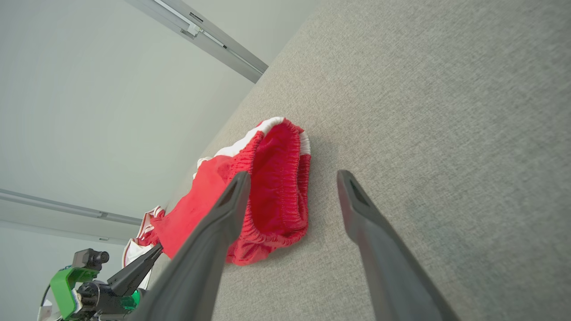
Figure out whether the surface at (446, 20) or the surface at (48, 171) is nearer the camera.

surface at (446, 20)

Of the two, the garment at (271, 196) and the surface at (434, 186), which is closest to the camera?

surface at (434, 186)

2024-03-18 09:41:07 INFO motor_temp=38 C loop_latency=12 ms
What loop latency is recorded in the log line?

12 ms

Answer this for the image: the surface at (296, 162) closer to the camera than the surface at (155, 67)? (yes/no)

yes

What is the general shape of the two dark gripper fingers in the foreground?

Long and narrow

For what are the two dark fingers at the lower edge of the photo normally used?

Gripping and holding objects

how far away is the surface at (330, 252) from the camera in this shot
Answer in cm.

15.3

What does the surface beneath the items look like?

The items rest on a plain, greyish-beige surface with a fabric-like texture.

